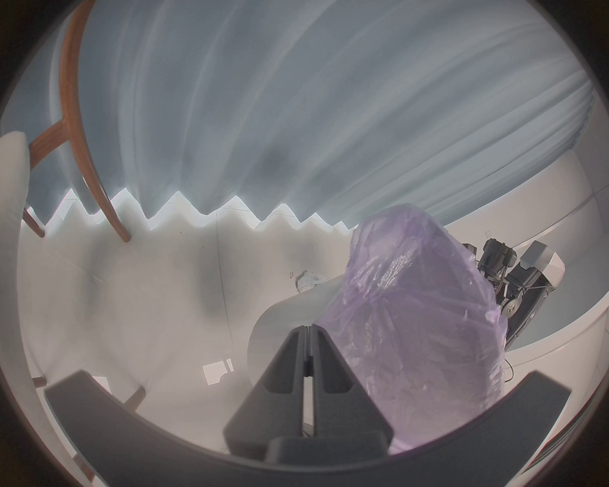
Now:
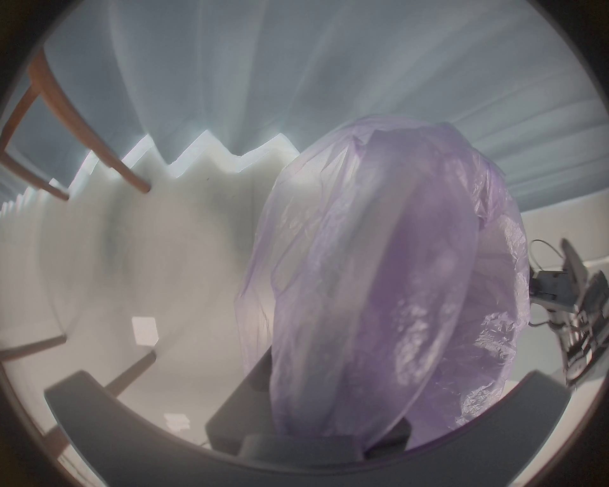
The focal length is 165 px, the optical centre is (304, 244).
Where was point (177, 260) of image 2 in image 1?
[157, 302]
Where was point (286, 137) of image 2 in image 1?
[240, 199]
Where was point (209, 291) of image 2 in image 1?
[187, 327]
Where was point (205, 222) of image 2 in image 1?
[181, 269]
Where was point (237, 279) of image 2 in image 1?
[209, 315]
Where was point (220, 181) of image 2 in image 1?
[191, 235]
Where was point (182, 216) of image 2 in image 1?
[161, 263]
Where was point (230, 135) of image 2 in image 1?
[202, 200]
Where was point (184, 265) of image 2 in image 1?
[164, 306]
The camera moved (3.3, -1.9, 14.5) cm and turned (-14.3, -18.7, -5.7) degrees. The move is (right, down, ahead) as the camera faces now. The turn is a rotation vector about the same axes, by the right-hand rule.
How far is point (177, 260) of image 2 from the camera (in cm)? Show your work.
Same point in image 1: (157, 302)
Lens distortion: too large to triangulate
Estimated depth ≈ 34.4 cm
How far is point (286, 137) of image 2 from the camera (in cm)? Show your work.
Same point in image 1: (240, 199)
Lens distortion: too large to triangulate
Estimated depth ≈ 44.9 cm
